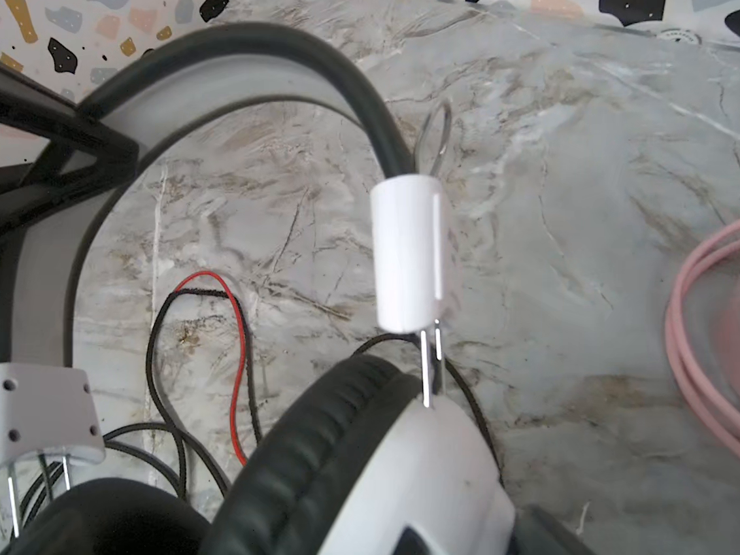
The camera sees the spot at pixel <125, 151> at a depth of 15.7 centimetres.
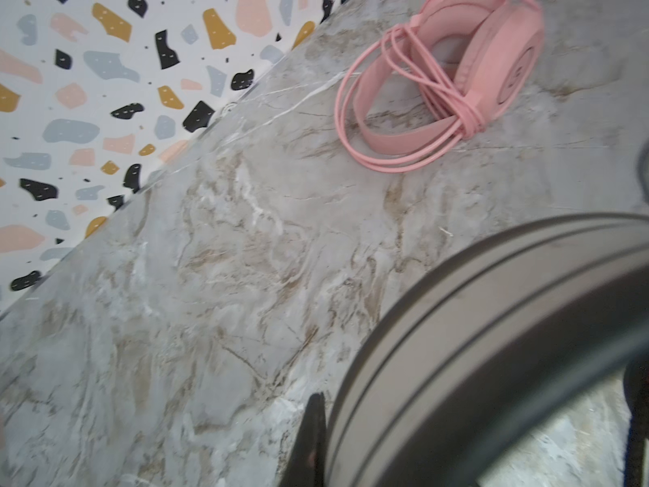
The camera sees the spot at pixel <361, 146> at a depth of 38.1 centimetres.
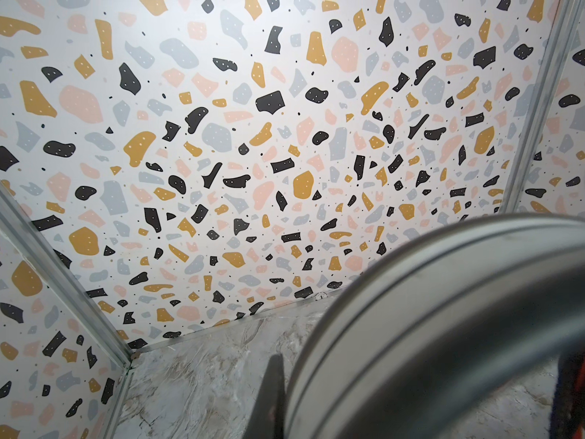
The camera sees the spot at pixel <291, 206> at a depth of 62.5 centimetres.
